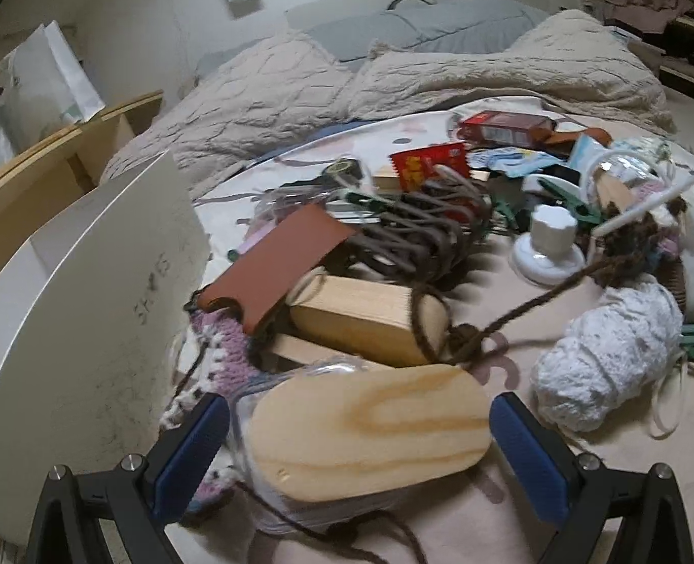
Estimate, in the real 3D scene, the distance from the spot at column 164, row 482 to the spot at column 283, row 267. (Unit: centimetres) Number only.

13.4

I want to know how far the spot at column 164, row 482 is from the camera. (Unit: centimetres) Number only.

5.8

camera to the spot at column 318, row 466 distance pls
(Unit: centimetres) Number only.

8.4

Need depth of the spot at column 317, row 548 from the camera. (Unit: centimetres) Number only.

9.4

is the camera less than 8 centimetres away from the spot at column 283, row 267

nope

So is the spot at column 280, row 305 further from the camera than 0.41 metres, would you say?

nope

